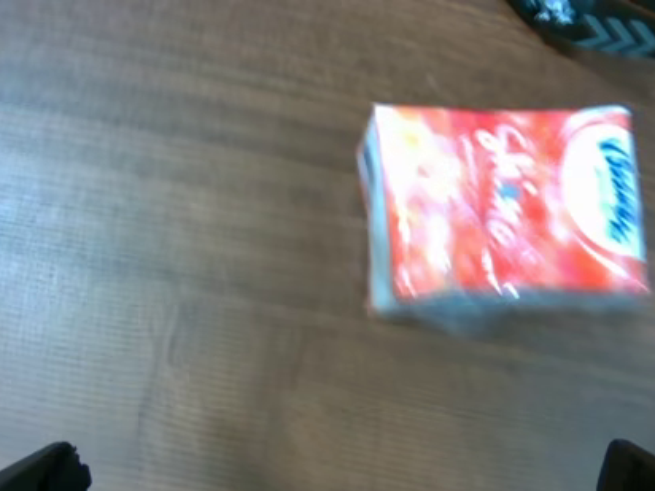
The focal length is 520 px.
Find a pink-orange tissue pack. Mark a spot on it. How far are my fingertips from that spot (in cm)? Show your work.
Where the fingertips would meet: pixel (337, 469), depth ~ 9.5 cm
Pink-orange tissue pack: pixel (503, 199), depth ~ 13.4 cm
Forward = object depth - fingertip depth = 13.4 - 9.5 = 3.9 cm
Right of the fingertips ~ 4.3 cm
Down from the fingertips ~ -5.7 cm
Straight-line distance = sqrt(forward**2 + right**2 + down**2) = sqrt(3.9**2 + 4.3**2 + (-5.7)**2) = 8.1 cm
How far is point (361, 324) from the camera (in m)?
0.158
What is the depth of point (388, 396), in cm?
15.7
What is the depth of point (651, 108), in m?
0.176
